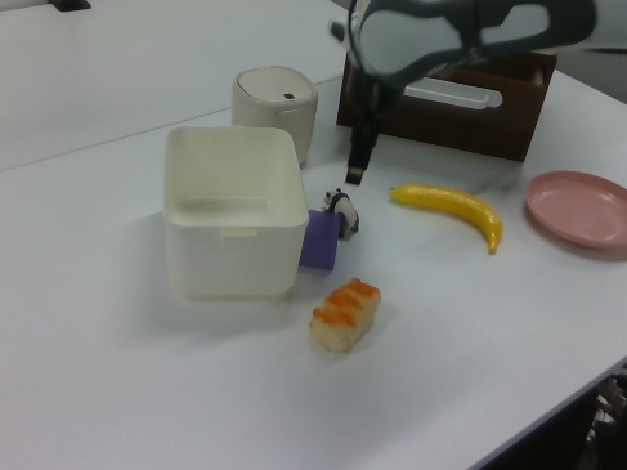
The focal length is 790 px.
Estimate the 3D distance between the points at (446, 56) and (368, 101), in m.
0.227
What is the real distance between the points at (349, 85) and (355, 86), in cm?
1.7
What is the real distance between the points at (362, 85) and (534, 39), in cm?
30.5
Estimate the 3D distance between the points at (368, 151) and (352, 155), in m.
0.022
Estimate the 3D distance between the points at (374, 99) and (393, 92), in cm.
2.6
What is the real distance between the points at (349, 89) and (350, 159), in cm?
9.0
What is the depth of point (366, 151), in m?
1.000
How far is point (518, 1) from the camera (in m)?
0.712
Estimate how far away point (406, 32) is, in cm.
79.2
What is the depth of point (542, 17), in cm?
70.1
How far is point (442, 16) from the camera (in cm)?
76.6
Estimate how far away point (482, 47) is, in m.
0.749
